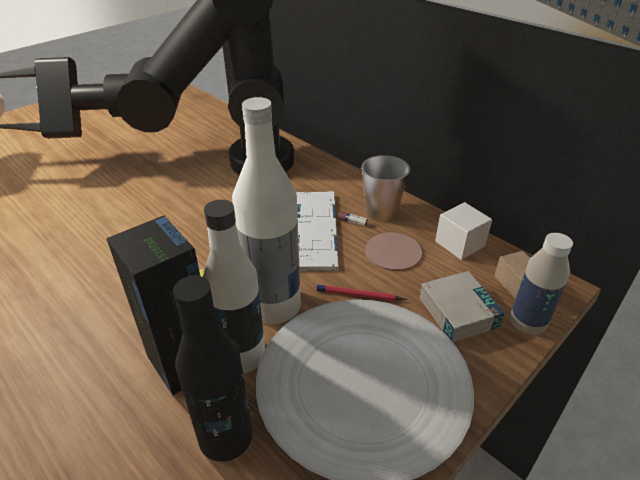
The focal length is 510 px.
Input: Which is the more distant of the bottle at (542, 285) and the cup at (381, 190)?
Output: cup
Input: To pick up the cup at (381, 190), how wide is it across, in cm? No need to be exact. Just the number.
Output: 6
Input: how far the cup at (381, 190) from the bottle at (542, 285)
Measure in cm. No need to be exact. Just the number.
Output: 29
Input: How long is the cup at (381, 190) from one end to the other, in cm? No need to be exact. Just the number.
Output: 11
